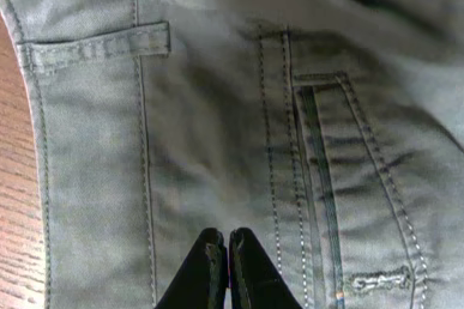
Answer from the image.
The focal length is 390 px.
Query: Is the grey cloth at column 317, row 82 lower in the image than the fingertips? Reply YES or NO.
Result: NO.
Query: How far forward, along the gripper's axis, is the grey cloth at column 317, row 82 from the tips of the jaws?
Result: Looks like 0.054 m.
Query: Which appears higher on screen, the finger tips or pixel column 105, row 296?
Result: The finger tips are higher in the image.
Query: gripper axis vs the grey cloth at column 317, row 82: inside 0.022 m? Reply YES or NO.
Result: NO
